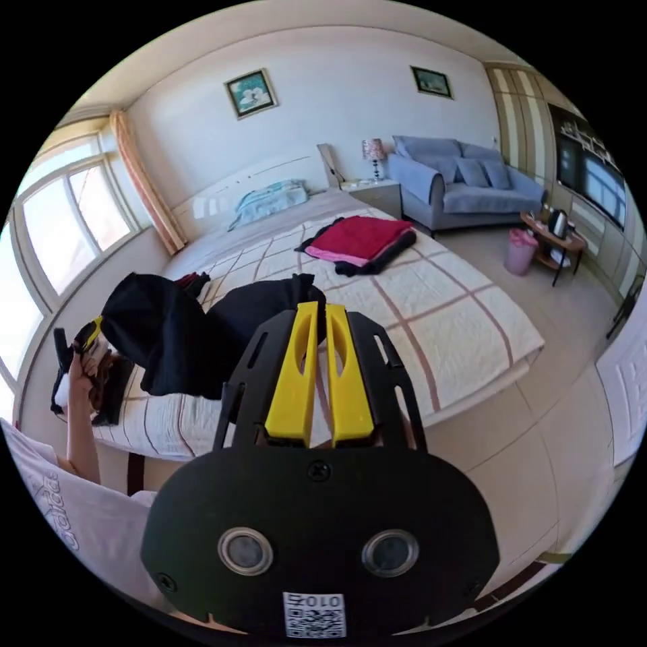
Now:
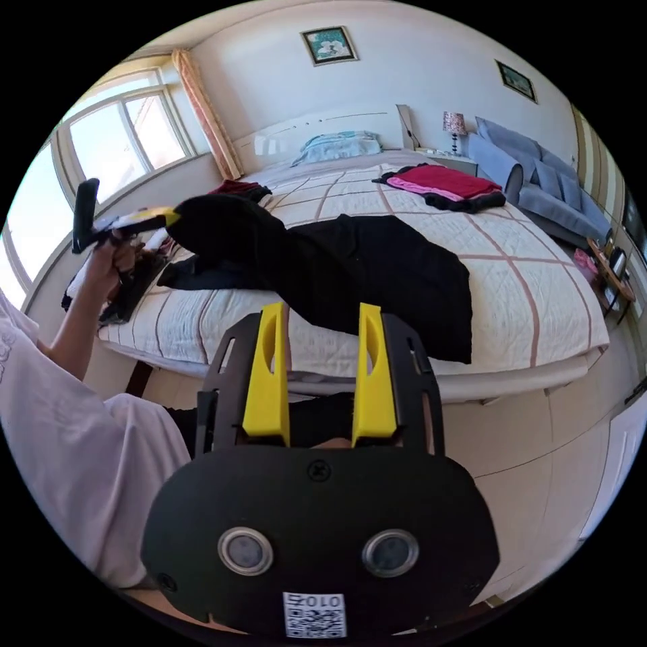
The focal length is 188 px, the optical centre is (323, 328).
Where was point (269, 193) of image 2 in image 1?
[207, 280]
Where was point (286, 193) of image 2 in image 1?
[222, 276]
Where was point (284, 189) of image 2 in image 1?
[221, 268]
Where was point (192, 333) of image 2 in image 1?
[176, 436]
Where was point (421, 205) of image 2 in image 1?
[333, 276]
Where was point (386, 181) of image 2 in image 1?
[305, 250]
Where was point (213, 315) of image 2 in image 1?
[188, 421]
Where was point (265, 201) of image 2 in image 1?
[205, 291]
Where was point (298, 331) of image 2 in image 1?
hidden
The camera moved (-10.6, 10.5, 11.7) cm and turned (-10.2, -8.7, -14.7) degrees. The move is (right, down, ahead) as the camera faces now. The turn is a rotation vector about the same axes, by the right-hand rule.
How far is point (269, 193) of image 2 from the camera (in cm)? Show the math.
Match in image 1: (207, 280)
Lens distortion: too large to triangulate
Depth by eye ≈ 69.1 cm
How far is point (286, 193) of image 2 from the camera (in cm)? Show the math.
Match in image 1: (222, 276)
Lens distortion: too large to triangulate
Depth by eye ≈ 74.5 cm
